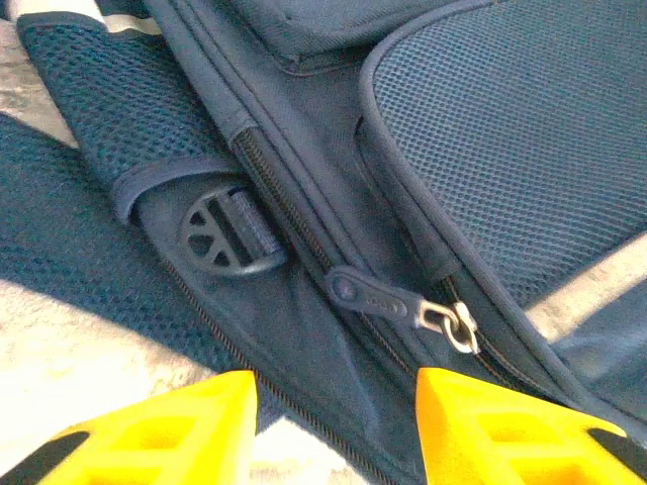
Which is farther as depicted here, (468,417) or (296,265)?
(296,265)

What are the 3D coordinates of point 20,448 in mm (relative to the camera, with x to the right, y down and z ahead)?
(-109, 73, 140)

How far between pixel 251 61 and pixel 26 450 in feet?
0.526

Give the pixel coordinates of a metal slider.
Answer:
(450, 323)

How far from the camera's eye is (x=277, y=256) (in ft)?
0.439

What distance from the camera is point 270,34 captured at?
5.48 inches

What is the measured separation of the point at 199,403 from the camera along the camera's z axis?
0.240 feet

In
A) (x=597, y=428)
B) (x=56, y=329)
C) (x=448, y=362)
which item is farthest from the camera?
(x=56, y=329)

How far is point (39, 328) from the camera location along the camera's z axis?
0.493 ft

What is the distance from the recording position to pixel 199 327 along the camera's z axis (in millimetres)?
157

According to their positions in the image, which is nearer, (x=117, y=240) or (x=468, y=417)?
(x=468, y=417)

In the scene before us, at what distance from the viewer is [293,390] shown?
4.86 inches

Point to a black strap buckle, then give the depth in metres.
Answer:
(223,235), 0.128 metres

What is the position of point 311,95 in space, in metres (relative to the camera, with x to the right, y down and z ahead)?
(-0.006, -0.054, 0.144)

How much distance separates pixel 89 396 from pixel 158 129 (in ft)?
0.340

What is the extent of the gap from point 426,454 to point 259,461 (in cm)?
9.9

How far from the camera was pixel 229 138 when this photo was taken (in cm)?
13.5

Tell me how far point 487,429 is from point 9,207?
17.5cm

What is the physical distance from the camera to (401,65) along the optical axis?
13.0 centimetres
